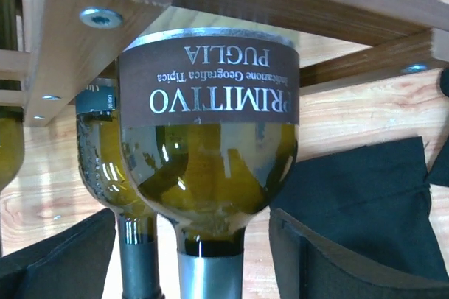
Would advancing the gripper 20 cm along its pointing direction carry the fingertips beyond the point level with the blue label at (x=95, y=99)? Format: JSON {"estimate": true}
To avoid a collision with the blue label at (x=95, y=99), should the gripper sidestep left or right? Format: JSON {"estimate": "right"}
